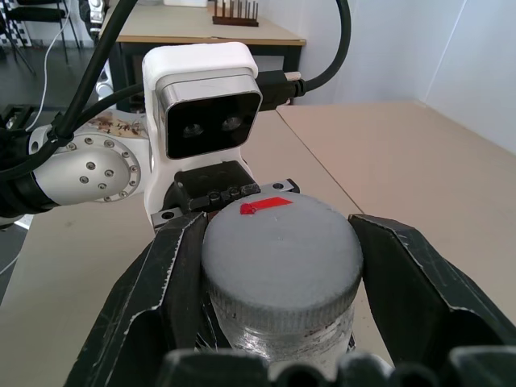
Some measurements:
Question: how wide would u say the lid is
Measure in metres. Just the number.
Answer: 0.045

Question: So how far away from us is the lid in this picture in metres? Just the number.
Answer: 0.091

